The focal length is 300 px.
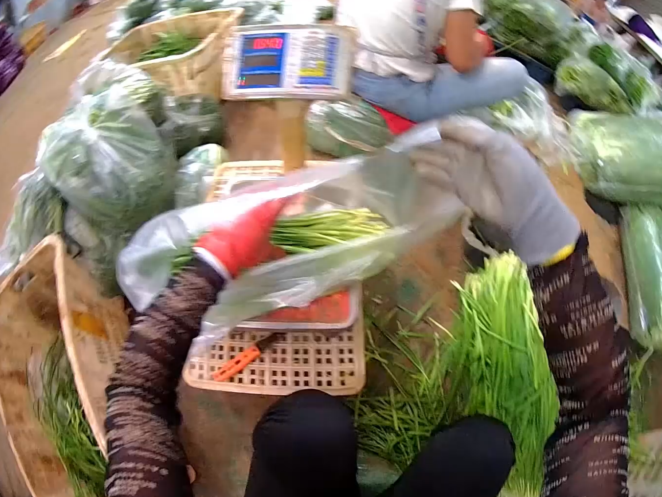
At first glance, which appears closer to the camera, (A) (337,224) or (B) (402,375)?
(A) (337,224)

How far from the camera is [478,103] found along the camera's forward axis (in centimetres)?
84.7

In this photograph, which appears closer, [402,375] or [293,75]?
[293,75]

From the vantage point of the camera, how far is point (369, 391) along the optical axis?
27.36 inches

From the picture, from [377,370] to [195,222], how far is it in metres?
0.595

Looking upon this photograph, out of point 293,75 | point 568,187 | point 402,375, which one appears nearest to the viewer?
point 293,75

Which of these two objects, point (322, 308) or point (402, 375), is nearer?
point (322, 308)

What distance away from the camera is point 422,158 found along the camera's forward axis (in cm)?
28.3

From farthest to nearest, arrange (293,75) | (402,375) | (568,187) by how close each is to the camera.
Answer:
(568,187), (402,375), (293,75)

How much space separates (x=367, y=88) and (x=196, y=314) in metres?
0.747

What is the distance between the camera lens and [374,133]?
864 millimetres

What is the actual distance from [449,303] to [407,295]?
0.422 ft

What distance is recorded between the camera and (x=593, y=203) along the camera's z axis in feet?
2.938

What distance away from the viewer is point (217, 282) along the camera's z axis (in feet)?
1.104

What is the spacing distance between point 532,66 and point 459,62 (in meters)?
1.379

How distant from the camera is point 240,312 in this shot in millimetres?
406

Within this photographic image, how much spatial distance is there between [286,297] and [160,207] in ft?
1.569

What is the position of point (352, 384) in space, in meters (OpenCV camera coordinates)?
(0.037, 0.271, 0.554)

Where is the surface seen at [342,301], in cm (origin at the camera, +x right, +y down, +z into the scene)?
(2.0, 9.5, 53.5)

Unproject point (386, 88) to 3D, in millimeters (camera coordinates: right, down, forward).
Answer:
(142, -455, 752)

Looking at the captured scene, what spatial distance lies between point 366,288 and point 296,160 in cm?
38.6

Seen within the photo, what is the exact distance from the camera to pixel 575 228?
0.597 ft

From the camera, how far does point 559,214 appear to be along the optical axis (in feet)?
0.606
